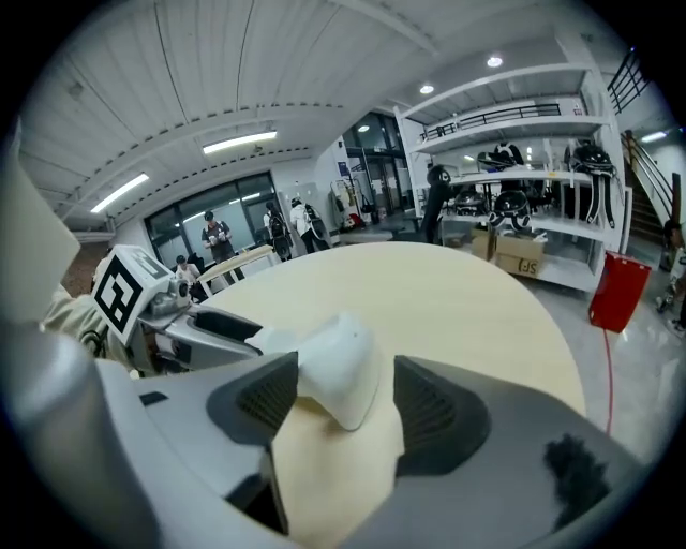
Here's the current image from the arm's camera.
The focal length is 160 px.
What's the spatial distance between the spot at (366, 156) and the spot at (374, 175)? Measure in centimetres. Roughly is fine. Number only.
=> 73
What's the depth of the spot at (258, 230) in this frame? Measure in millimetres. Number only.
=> 3894
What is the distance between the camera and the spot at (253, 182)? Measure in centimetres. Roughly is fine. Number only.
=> 351
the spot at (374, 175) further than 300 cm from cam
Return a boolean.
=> True
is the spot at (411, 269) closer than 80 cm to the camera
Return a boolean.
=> True
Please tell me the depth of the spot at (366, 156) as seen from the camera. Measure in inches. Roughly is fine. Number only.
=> 188
